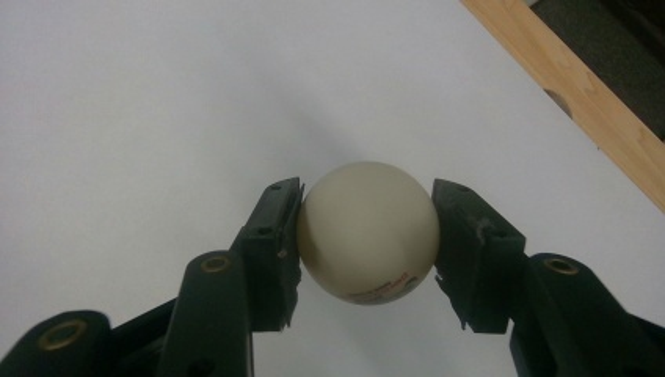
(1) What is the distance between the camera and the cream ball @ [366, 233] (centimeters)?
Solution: 7.2 centimeters.
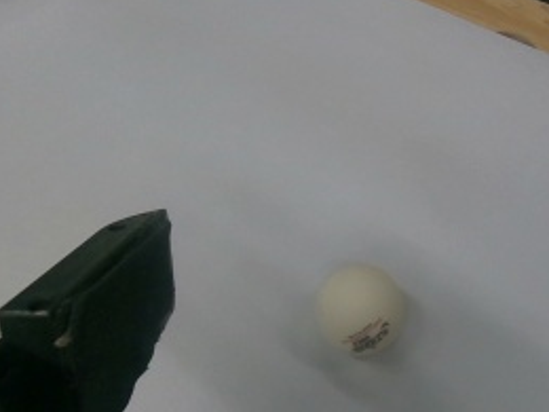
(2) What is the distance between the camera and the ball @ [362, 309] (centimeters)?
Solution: 18.6 centimeters.
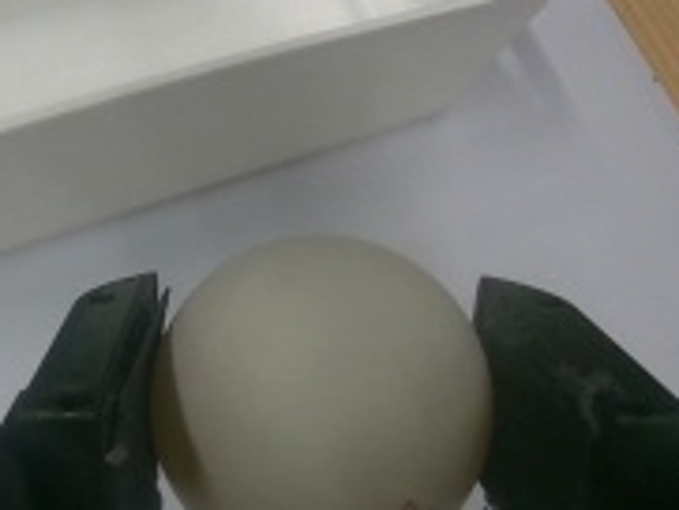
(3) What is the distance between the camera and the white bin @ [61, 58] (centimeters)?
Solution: 30.9 centimeters.
